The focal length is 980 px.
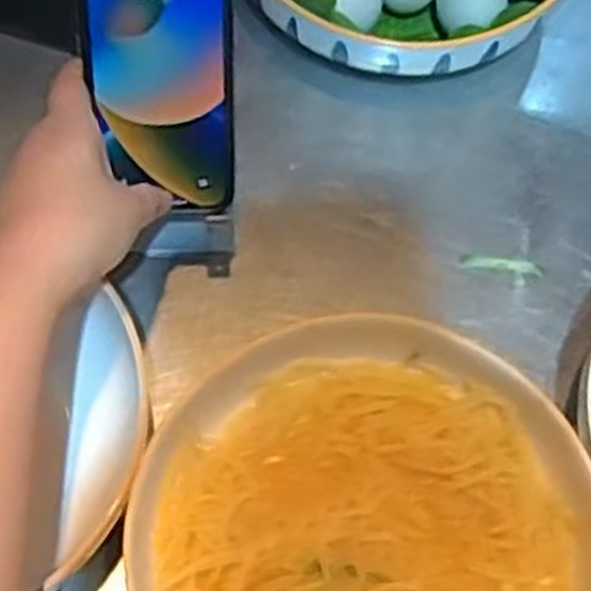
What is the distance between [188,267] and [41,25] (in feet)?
0.706

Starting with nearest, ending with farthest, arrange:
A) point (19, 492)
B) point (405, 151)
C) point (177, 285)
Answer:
point (19, 492), point (177, 285), point (405, 151)

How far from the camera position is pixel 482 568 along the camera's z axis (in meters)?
0.489

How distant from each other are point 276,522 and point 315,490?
27 mm

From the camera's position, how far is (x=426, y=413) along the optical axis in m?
0.523

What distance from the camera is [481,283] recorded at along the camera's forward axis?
0.590 m

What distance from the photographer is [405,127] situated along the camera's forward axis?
65.5 cm

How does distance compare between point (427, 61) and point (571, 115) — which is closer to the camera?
point (427, 61)

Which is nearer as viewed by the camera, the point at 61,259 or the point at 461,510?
the point at 61,259

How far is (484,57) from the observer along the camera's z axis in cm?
60.1

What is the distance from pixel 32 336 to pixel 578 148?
390mm

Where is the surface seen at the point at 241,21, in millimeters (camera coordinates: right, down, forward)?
(-35, -178, 653)

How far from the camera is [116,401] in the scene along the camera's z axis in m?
0.525

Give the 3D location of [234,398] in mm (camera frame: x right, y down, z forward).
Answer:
(-32, 55, 519)

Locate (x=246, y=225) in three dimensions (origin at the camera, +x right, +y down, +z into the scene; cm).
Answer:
(-3.0, -4.2, 59.4)

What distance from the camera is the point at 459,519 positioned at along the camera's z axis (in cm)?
50.7

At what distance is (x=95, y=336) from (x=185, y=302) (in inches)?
2.56

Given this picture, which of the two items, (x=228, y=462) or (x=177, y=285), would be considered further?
(x=177, y=285)

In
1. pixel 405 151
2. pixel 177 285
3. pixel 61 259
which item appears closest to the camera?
pixel 61 259

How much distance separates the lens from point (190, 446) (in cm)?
49.9

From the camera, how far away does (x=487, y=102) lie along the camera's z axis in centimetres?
67.1

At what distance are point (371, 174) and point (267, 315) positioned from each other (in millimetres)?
118

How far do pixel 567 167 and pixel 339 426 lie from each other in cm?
24.4
